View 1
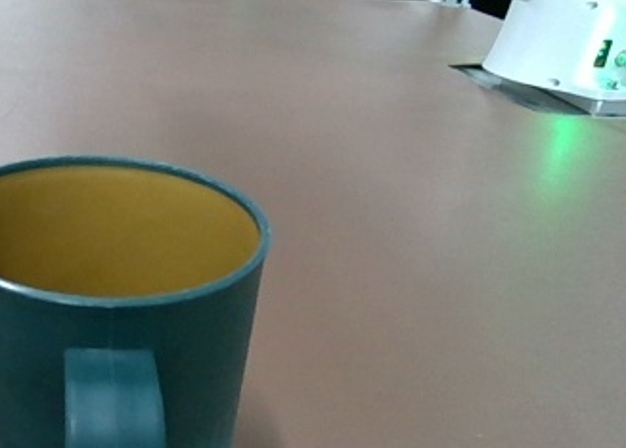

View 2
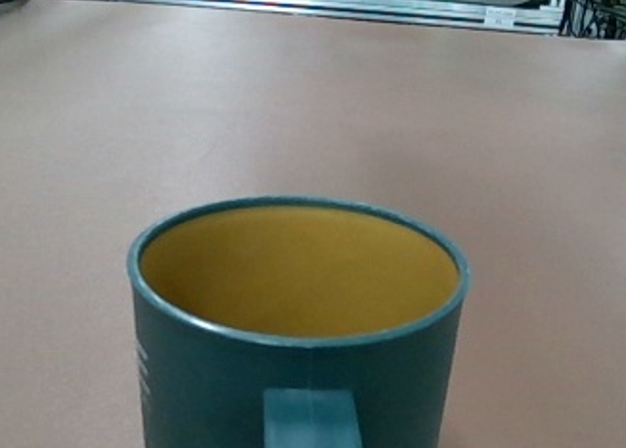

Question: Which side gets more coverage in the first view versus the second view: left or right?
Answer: right

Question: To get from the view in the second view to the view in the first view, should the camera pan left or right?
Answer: right

